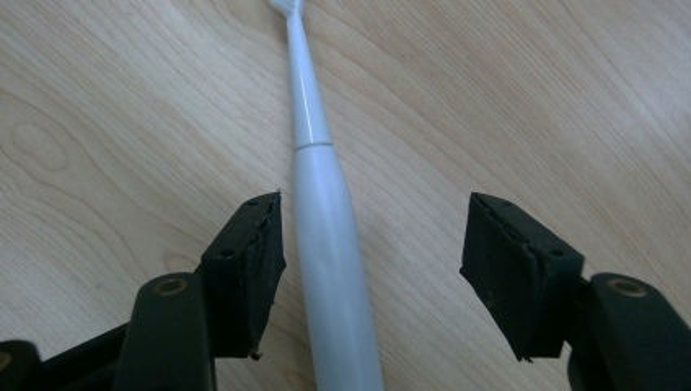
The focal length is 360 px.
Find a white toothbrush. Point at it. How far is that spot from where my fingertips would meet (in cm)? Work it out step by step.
Where the fingertips would meet: pixel (372, 215), depth ~ 11.2 cm
White toothbrush: pixel (326, 237), depth ~ 12.9 cm
Ahead = object depth - fingertip depth = 12.9 - 11.2 = 1.7 cm
Right of the fingertips ~ -1.5 cm
Down from the fingertips ~ 0.9 cm
Straight-line distance = sqrt(ahead**2 + right**2 + down**2) = sqrt(1.7**2 + (-1.5)**2 + 0.9**2) = 2.4 cm
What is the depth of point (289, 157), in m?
0.153
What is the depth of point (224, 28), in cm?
15.5
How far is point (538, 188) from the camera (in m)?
0.168
